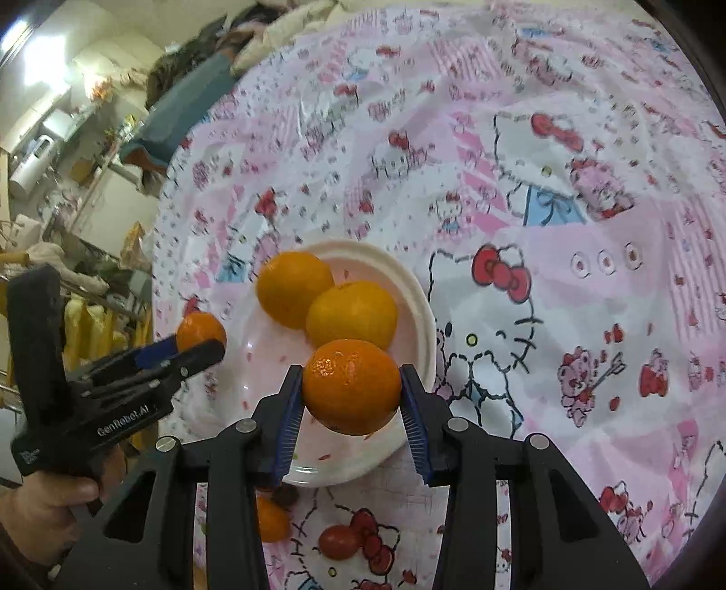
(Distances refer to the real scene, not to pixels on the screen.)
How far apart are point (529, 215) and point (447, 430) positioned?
0.168m

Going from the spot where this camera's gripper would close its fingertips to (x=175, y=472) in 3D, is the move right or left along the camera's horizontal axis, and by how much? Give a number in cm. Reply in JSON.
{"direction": "left", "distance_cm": 4.7}

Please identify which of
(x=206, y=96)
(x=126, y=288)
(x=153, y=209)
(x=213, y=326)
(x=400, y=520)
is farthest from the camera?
(x=153, y=209)

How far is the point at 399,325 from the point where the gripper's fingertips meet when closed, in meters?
0.074

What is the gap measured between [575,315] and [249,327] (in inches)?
10.57

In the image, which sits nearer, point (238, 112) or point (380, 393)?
point (380, 393)

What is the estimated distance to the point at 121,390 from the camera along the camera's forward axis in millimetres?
112

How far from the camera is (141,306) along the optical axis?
1529mm

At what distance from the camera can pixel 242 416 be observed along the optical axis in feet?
0.718

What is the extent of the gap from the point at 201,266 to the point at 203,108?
404mm

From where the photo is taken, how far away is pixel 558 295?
0.140 meters

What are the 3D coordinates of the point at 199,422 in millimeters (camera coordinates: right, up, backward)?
(-169, -134, -258)

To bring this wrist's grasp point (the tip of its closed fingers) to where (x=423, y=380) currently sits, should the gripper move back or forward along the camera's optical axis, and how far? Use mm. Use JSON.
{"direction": "forward", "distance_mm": 31}

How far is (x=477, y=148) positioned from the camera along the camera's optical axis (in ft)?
0.685

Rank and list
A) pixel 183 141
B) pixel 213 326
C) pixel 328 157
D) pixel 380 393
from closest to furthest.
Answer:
pixel 380 393 → pixel 213 326 → pixel 328 157 → pixel 183 141

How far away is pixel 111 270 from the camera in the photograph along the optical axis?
1.561 metres

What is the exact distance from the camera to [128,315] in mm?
1131

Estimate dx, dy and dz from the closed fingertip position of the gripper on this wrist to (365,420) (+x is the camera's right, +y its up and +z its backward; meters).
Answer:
(0.004, -0.008, 0.029)

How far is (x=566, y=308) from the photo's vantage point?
0.136 meters

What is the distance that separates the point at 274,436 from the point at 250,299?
0.207 meters

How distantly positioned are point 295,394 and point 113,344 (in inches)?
74.25

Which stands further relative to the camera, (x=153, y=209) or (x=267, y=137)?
(x=153, y=209)

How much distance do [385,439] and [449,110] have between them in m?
0.314

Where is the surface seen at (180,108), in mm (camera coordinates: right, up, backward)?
(-345, 391, -383)

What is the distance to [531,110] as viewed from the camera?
0.592 feet

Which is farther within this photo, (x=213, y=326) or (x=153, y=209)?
(x=153, y=209)

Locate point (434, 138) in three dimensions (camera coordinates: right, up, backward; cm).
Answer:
(8.2, 16.2, -23.5)
